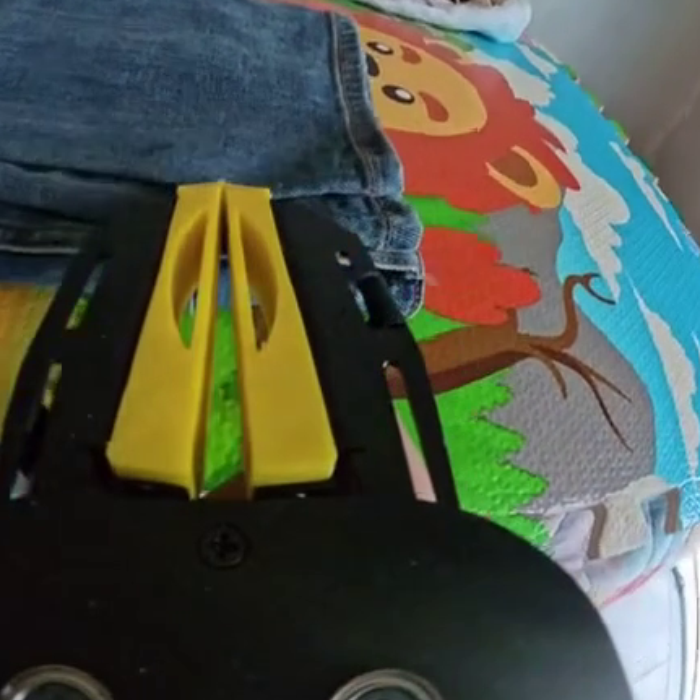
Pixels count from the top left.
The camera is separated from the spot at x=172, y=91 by 252 mm.
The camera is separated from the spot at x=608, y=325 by 359 mm.
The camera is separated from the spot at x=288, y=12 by 329 mm.
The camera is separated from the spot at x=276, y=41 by 314 mm.
